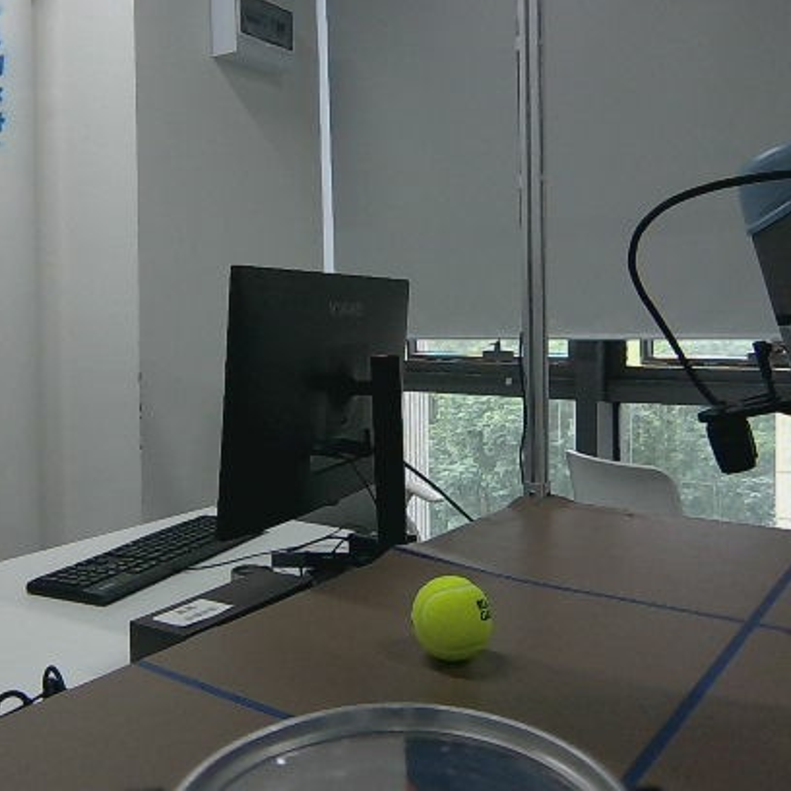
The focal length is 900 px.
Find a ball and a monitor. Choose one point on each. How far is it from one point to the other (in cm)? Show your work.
Ball: pixel (452, 621), depth ≈ 72.7 cm
Monitor: pixel (315, 340), depth ≈ 118.3 cm
Gap across the image ≈ 25.0 cm
Depth gap = 118.3 - 72.7 = 45.6 cm
Total distance = √(gap across the image² + depth gap²) = √(25.0² + 45.6²) = 52.0 cm
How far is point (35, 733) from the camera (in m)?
0.63
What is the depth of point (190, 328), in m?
2.54
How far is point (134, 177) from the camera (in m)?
2.37
